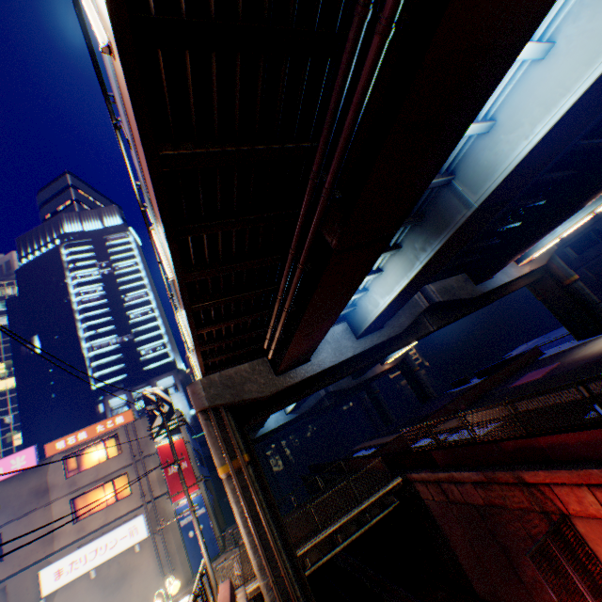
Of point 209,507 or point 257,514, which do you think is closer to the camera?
point 257,514

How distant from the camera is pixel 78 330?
53.5m

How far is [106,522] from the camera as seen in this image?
68.5 ft

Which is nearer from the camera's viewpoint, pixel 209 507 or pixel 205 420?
pixel 205 420

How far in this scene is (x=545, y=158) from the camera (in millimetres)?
8656

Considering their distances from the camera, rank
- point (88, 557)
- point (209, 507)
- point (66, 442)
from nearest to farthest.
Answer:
point (88, 557), point (66, 442), point (209, 507)

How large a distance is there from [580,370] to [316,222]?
2040cm

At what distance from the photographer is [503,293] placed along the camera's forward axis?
2481 centimetres

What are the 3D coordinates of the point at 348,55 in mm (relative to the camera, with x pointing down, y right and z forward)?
(-3695, 716, 4539)

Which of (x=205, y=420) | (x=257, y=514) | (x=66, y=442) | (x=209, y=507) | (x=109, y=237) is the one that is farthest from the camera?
(x=109, y=237)

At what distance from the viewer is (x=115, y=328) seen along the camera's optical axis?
180ft

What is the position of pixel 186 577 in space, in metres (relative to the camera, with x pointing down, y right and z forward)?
(18.72, -7.75, 20.41)

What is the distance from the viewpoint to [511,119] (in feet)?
25.8

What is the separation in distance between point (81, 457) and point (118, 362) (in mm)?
33092

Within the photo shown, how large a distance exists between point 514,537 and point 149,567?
2215 centimetres

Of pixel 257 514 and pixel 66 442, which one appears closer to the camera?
pixel 257 514

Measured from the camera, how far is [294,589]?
40.9ft

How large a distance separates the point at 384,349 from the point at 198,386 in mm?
11757

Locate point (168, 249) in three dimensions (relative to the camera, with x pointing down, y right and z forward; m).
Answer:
(-1.18, -3.04, 6.93)

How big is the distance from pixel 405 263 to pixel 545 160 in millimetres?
5412

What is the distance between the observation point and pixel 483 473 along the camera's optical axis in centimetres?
1172

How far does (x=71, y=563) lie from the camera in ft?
63.6

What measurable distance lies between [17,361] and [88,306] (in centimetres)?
1320
